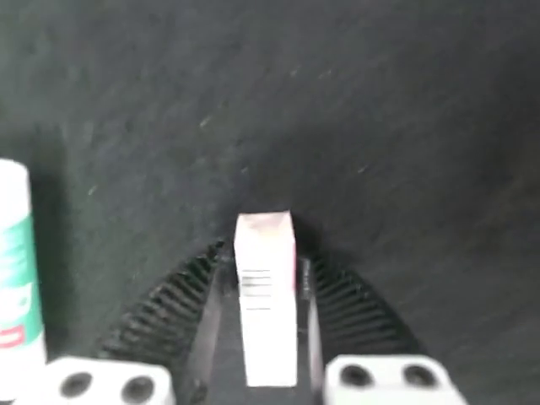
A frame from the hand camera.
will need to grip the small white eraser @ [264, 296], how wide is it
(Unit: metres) approximately 0.017 m
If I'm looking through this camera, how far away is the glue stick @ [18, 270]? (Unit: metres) approximately 0.117 m
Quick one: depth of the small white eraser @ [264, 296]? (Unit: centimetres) approximately 11.8 cm
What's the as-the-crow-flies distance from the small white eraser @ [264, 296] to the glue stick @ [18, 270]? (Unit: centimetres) approximately 7.6 cm
